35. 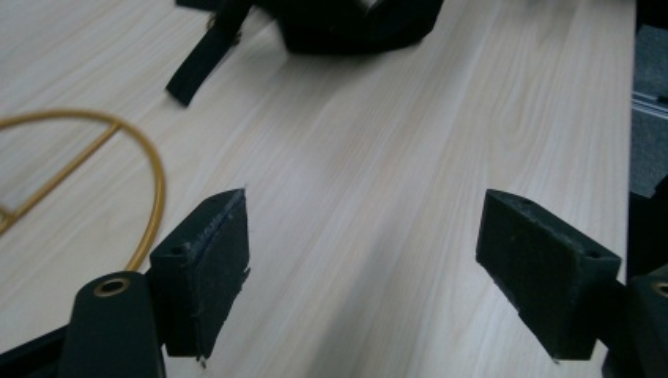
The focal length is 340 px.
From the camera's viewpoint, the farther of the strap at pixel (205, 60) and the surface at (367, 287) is the strap at pixel (205, 60).
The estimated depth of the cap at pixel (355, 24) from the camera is 21.9 cm.
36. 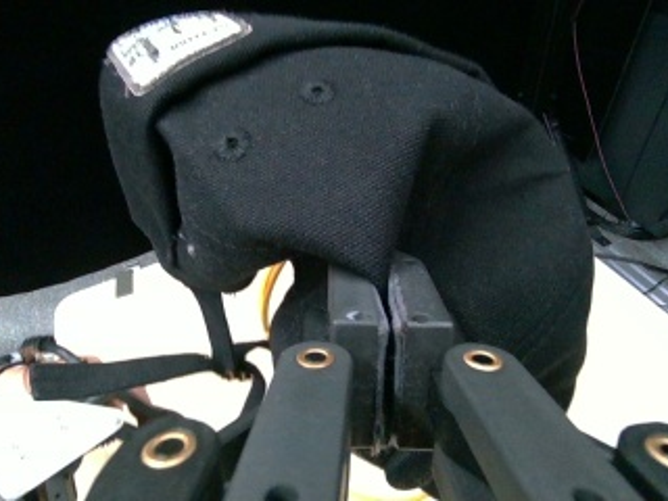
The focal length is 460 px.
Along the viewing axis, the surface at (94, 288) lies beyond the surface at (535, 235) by 43.9 cm.
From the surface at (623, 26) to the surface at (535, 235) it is 142.1 cm.
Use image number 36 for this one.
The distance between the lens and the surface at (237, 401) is 44.1 cm.
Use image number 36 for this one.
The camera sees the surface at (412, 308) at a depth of 8.0 cm.
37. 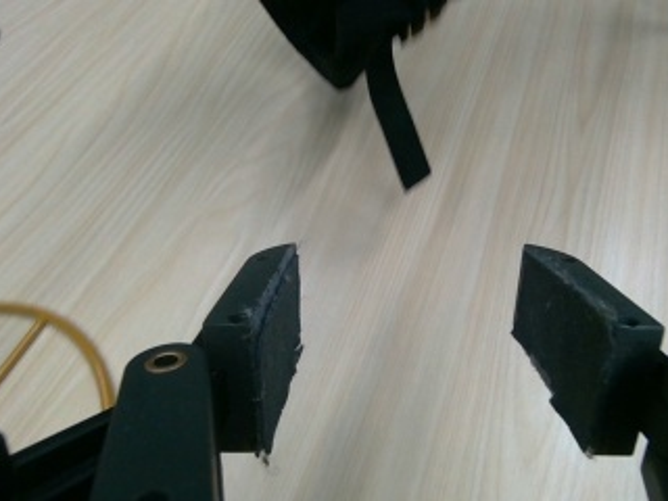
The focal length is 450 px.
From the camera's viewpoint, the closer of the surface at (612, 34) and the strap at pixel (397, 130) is the strap at pixel (397, 130).
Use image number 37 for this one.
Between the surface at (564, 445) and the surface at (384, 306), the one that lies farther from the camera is the surface at (384, 306).
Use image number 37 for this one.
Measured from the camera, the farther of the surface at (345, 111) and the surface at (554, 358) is the surface at (345, 111).
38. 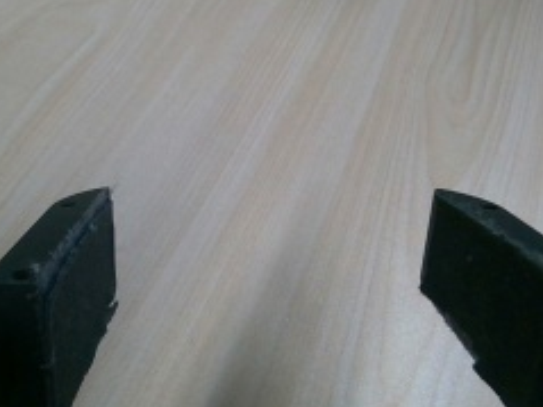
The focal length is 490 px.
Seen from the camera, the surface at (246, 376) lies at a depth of 14.6 cm.
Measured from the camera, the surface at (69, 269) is 7.4 cm away.
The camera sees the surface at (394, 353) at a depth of 15.7 cm.
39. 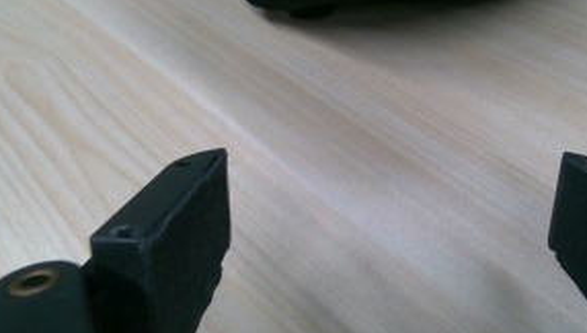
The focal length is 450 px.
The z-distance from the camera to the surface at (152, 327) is 6.7 cm.
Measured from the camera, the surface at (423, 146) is 13.6 cm away.
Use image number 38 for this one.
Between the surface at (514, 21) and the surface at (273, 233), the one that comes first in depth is the surface at (273, 233).
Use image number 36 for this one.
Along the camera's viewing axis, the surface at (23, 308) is 142.8 cm out.
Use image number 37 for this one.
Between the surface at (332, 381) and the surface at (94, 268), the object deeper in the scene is the surface at (94, 268).
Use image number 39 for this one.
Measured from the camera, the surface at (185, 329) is 7.6 cm away.
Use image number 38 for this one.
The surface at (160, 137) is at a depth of 18.7 cm.
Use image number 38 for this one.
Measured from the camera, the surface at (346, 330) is 15.8 cm away.
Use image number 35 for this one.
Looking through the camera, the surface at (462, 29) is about 27.8 cm away.
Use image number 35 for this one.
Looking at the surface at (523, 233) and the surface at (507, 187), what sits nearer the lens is the surface at (523, 233).
